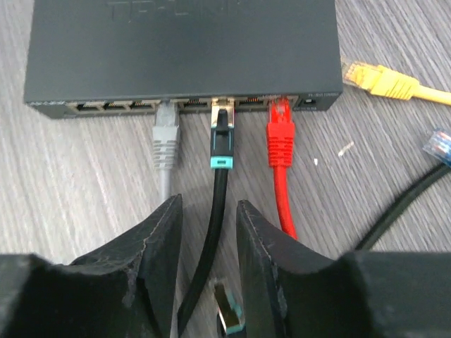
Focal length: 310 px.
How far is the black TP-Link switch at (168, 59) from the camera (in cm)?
15.5
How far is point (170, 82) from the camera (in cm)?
14.9
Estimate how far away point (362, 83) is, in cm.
15.9
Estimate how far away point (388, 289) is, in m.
0.032
